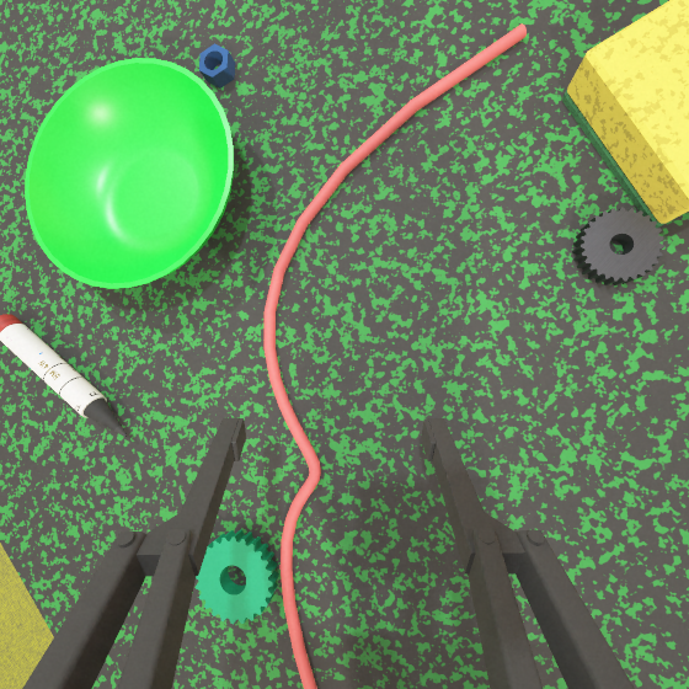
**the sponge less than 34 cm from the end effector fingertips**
yes

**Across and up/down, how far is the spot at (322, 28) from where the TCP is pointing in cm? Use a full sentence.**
The alignment correction needed for the spot at (322, 28) in the tool frame is 0.6 cm to the left and 16.9 cm up.

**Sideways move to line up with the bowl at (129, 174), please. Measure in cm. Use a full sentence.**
The left/right displacement of the bowl relative to the tool tip is 13.6 cm to the left.

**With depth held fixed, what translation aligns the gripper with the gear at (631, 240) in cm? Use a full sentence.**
To aim the arm at the gear at (631, 240), jog it 15.0 cm to the right and 6.6 cm up.

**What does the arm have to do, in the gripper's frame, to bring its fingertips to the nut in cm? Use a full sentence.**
Expressed in the hand's own frame, the displacement to the nut is 7.8 cm to the left, 15.2 cm up and 17.9 cm forward.

